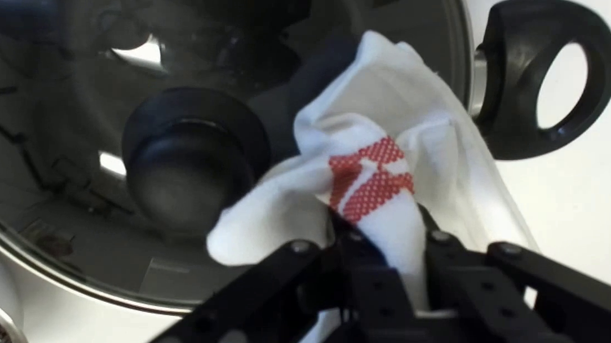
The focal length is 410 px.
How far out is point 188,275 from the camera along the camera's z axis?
274 mm

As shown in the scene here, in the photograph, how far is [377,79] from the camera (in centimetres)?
15.0

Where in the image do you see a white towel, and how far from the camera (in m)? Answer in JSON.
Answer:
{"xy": [431, 134], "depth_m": 0.152}

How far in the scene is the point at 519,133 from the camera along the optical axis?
279mm

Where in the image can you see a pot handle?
[548,78]

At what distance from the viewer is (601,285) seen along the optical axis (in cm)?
10.8

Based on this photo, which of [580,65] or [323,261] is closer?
[323,261]

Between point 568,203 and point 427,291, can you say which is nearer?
point 427,291

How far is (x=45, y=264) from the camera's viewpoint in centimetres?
23.7

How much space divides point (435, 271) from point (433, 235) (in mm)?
17

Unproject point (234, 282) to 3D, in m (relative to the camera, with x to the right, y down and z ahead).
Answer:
(-0.018, 0.029, 0.104)

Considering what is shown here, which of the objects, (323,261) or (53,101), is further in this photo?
(53,101)

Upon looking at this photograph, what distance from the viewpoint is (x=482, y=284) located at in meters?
0.100

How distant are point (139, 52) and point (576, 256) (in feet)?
1.587

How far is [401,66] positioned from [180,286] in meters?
0.202

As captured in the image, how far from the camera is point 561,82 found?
0.329 meters

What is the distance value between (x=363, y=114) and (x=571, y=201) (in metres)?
0.360

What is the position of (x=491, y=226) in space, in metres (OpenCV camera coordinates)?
(0.072, 0.021, 0.159)

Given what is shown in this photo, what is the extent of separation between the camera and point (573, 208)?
0.416m
